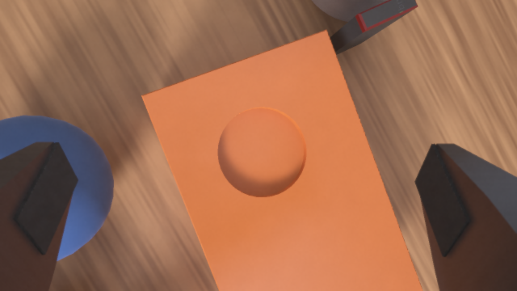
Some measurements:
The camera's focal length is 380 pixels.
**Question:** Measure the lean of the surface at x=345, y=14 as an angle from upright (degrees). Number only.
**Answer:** 3

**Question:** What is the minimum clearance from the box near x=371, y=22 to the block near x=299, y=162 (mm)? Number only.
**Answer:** 12

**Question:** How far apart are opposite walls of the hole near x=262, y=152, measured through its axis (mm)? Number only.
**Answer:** 40

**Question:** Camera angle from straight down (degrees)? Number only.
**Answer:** 9

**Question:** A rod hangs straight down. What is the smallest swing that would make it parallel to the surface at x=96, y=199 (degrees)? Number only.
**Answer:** 26

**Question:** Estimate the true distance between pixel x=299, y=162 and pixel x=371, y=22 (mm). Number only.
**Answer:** 69

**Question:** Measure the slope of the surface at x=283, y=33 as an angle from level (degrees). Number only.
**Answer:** 0

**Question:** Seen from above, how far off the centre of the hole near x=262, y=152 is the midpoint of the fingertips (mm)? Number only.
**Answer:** 15

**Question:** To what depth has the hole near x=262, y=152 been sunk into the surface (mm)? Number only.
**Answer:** 5

